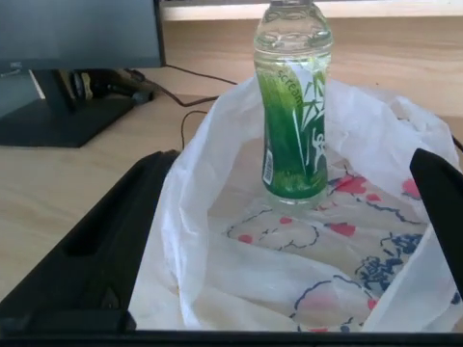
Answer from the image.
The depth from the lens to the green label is 263 millimeters.
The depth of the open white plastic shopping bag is 268 millimeters.
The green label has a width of 52 millimeters.
